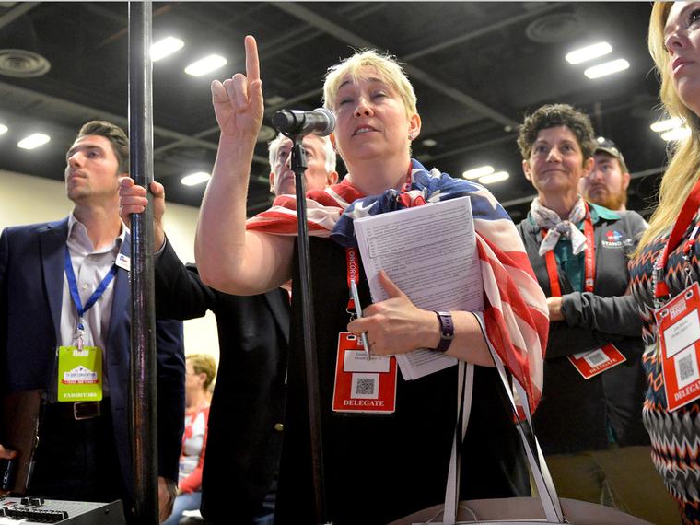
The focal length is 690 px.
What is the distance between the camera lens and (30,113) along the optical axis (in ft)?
20.2

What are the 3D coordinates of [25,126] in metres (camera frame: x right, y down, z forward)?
(-2.97, -1.24, 6.35)

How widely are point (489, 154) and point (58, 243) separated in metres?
6.03

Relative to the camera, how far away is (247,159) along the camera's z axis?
47.5 inches

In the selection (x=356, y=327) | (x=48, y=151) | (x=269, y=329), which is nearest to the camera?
(x=356, y=327)

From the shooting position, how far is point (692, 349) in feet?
3.45

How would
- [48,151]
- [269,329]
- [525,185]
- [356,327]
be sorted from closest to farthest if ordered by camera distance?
1. [356,327]
2. [269,329]
3. [48,151]
4. [525,185]

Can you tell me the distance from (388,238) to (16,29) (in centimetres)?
453

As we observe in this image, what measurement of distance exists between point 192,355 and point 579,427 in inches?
159

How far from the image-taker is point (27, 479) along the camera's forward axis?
1.87 metres

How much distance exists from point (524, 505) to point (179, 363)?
4.88 ft

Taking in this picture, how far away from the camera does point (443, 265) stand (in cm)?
129

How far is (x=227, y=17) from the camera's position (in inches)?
189

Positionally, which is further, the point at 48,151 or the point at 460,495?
the point at 48,151

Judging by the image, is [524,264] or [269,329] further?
[269,329]

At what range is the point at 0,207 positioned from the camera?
694cm

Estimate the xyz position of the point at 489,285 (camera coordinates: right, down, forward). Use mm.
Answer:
(260, 44, 1277)

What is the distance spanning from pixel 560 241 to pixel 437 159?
5.48 meters

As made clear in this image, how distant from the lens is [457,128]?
6938mm

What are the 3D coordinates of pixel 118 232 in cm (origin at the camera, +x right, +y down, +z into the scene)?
(-81, -11, 244)

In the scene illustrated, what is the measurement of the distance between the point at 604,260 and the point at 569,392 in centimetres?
47

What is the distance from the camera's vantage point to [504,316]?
4.15 ft

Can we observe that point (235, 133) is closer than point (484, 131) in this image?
Yes
